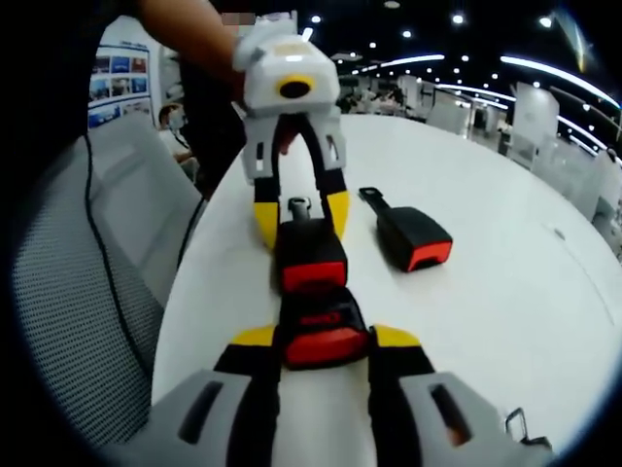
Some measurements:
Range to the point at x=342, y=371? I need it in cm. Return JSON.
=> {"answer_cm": 10}
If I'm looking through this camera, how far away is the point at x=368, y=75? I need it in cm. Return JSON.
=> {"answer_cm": 432}
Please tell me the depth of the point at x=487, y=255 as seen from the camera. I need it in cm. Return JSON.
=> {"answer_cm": 17}
